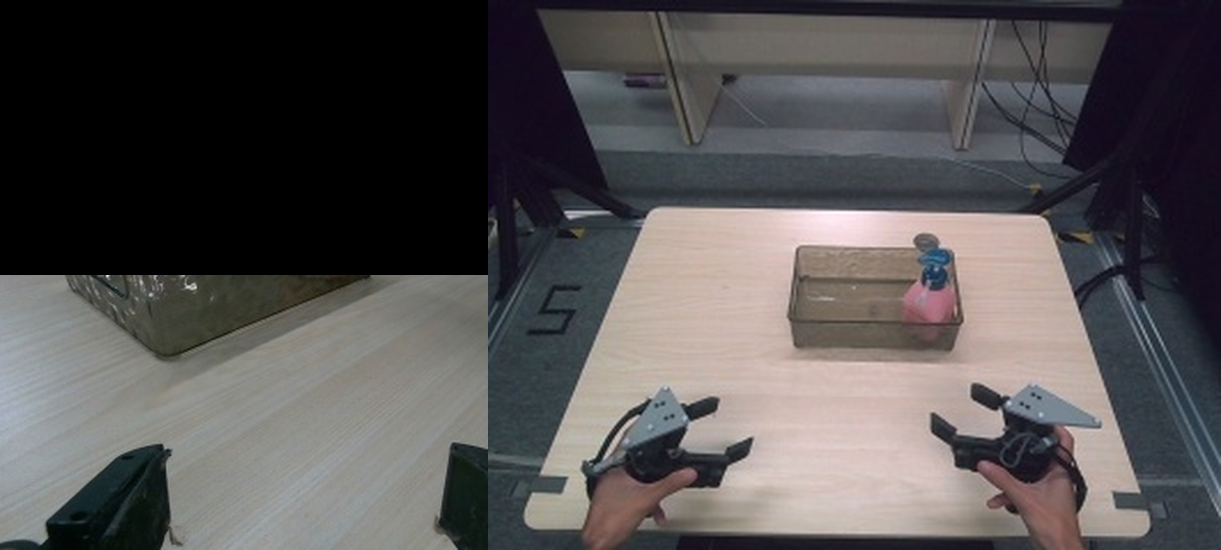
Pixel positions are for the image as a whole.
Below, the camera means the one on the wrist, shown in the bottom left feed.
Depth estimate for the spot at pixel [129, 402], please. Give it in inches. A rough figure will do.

Somewhere near 9 in.

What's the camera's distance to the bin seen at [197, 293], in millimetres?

Looks like 251 mm.

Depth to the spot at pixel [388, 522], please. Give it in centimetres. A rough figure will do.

Its depth is about 17 cm.

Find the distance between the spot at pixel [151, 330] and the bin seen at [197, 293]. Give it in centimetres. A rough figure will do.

Best guess: 4 cm.

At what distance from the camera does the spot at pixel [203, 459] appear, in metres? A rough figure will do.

Close to 0.20 m.

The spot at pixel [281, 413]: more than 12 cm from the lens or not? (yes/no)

yes

